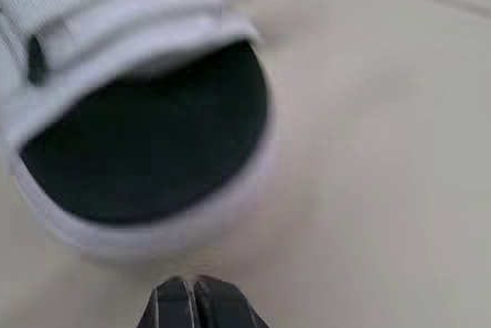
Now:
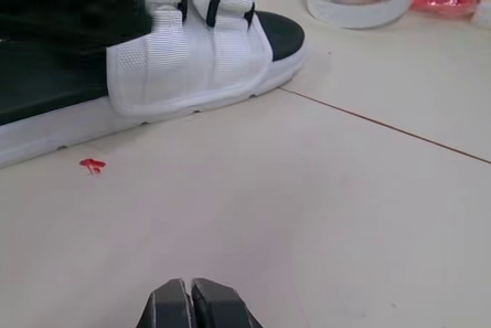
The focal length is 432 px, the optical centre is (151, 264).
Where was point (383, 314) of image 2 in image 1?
out of view
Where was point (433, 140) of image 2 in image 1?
out of view
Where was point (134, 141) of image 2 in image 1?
hidden
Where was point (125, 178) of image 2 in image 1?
hidden
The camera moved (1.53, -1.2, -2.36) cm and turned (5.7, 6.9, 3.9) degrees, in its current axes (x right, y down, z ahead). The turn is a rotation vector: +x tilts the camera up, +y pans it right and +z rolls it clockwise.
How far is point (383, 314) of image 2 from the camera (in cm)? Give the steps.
Match in image 1: out of view, so can't triangulate
Depth: about 16.1 cm
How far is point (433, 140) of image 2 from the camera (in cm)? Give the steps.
Match in image 1: out of view, so can't triangulate
Depth: about 23.6 cm
